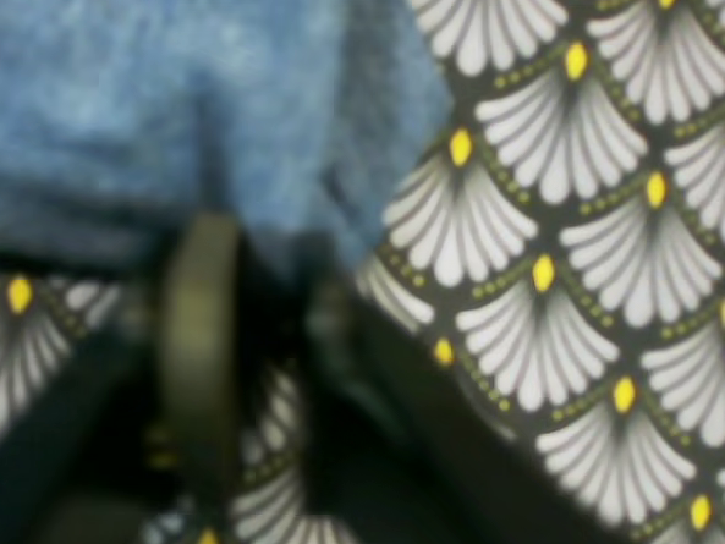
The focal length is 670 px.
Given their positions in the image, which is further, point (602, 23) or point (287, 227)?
point (602, 23)

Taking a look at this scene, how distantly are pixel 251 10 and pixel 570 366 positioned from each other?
0.088 m

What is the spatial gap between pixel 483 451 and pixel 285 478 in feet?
0.187

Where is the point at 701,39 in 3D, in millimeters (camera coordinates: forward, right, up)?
(150, 66, 46)

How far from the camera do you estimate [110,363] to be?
0.262ft

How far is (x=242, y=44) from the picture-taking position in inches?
4.12

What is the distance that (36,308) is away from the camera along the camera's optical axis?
10.7 centimetres

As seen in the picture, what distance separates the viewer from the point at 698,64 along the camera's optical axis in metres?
0.150

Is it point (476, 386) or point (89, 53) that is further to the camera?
point (476, 386)

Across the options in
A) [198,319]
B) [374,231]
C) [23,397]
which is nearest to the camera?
[198,319]

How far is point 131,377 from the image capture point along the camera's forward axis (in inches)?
3.11

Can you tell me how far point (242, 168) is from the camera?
10.3 cm

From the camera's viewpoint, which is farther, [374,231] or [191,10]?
[374,231]

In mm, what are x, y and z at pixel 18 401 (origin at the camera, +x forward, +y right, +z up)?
(105, -58, -22)

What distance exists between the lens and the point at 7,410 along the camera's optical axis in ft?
0.343

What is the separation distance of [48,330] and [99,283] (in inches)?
0.47

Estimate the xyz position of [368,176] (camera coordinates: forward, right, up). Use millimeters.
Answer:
(122, 0, 17)

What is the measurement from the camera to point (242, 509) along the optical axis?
11.6cm

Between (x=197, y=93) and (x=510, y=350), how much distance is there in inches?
2.94

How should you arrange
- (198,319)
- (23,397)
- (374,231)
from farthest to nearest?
(374,231) > (23,397) > (198,319)

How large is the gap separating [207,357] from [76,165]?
1.52 inches

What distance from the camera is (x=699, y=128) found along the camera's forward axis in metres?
0.149
